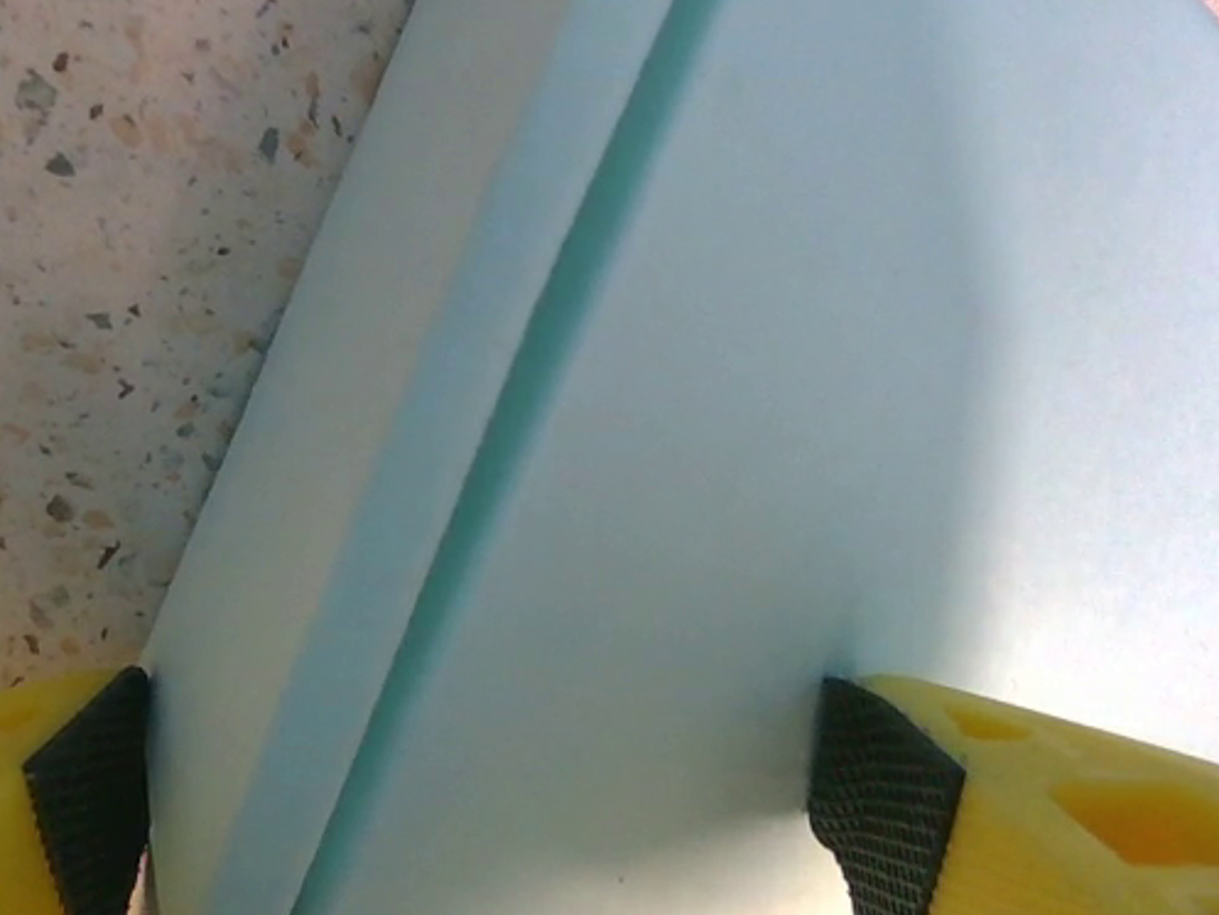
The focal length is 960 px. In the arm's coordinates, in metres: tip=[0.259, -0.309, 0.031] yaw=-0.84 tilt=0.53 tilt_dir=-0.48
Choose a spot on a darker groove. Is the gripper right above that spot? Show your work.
Darker groove: at (577, 275)
Going straight down, the gripper lands at: (488, 722)
Offset right in the image: about 0.000 m
Offset up in the image: about 0.047 m
Image right, in the arm's axes = (cos(yaw), sin(yaw)) = (cos(-0.84), sin(-0.84)) = (0.667, -0.745)
Image up, in the arm's axes = (-sin(yaw), cos(yaw)) = (0.745, 0.667)
Move = offset right * image right + offset up * image up = 0.000 * (0.667, -0.745) + 0.047 * (0.745, 0.667) = (0.035, 0.031) m
Goal = tip + move = (0.259, -0.309) + (0.035, 0.031) = (0.294, -0.278) m
Length of the move = sqrt(0.035^2 + 0.031^2) = 0.047 m
Lined up (within 0.02 m)? 0.047 >= 0.02, so no
